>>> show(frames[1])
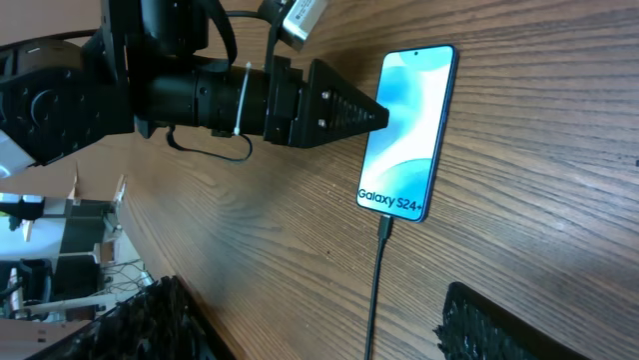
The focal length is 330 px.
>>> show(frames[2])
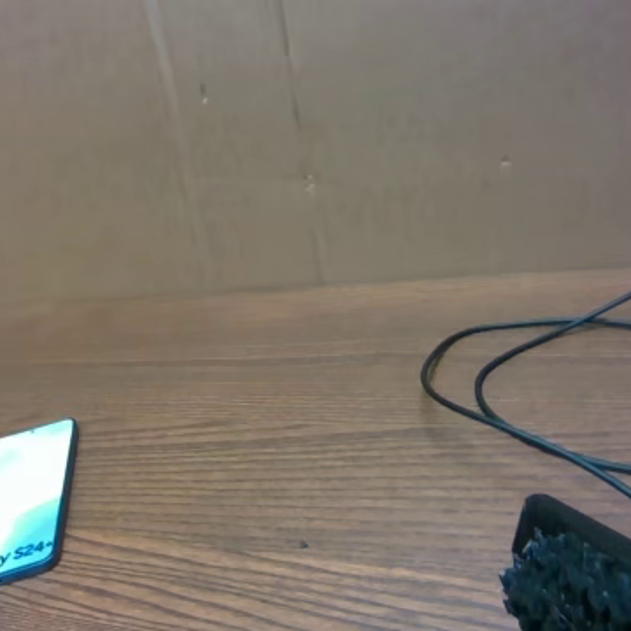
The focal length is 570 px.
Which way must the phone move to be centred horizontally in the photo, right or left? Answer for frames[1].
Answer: left
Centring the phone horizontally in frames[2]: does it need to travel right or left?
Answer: right
